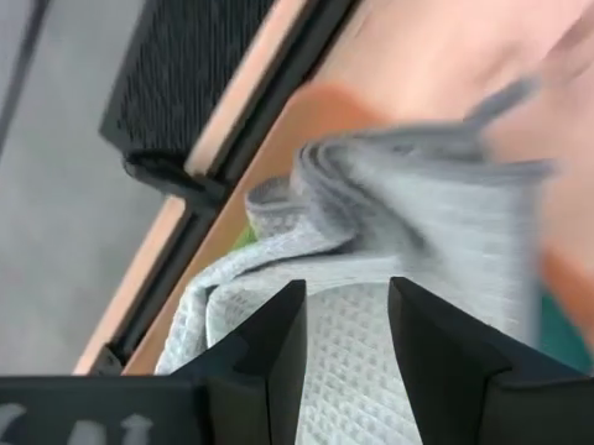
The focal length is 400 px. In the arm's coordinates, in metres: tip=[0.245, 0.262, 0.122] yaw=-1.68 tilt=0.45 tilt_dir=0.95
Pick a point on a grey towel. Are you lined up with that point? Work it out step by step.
Grey towel: pixel (405, 235)
Spot straight below the gripper: (387, 256)
Offset right in the picture ≈ 0.006 m
Offset up in the picture ≈ 0.009 m
Picture right, in the arm's axes = (cos(yaw), sin(yaw)) = (cos(-1.68), sin(-1.68)) = (-0.109, -0.994)
Picture up, in the arm's axes = (-sin(yaw), cos(yaw)) = (0.994, -0.109)
Move = offset right × picture right + offset up × picture up = 0.006 × (-0.109, -0.994) + 0.009 × (0.994, -0.109) = (0.008, -0.007) m
New position = tip + move = (0.245, 0.262) + (0.008, -0.007) = (0.253, 0.255) m
Distance to move = √(0.008² + (-0.007)²) = 0.011 m
Lined up (within 0.02 m)? 0.011 < 0.02, so yes
